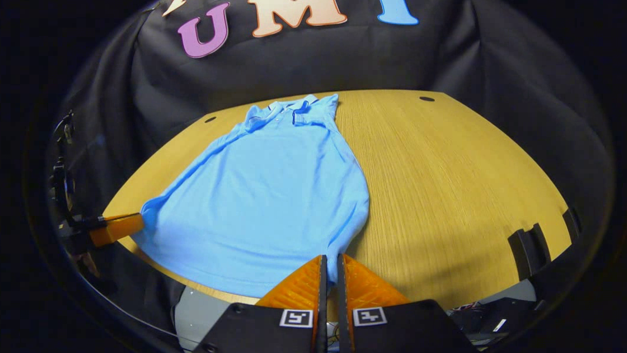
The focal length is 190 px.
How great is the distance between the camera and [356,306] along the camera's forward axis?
0.242ft

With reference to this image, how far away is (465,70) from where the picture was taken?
48.2cm

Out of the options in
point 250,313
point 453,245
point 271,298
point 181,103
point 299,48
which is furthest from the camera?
point 181,103

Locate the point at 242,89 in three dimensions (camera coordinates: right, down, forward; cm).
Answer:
(-31.2, -42.0, 69.2)

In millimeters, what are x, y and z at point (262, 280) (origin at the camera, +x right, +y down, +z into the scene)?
(-52, 114, 153)

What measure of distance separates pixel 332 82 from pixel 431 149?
1.761 feet

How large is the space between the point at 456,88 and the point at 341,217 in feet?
2.75

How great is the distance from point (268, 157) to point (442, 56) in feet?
2.60

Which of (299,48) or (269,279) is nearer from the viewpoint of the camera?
(269,279)

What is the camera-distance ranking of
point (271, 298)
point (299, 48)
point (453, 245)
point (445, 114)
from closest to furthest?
point (271, 298) < point (453, 245) < point (445, 114) < point (299, 48)

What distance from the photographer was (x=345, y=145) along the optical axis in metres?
0.31

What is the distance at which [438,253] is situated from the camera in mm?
139

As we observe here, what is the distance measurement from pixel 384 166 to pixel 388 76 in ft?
1.86

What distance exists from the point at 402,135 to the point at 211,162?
0.39 m

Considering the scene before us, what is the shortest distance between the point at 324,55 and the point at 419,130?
502mm

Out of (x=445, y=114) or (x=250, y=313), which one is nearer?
(x=250, y=313)

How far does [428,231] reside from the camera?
0.16 meters

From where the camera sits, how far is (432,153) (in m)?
0.26

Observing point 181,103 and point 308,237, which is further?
point 181,103

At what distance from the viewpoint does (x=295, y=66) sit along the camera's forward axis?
608 millimetres

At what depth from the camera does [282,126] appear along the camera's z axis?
1.427ft

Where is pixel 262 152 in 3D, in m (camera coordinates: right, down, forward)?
(-0.096, -0.051, 0.345)

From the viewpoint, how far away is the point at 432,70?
52.7cm
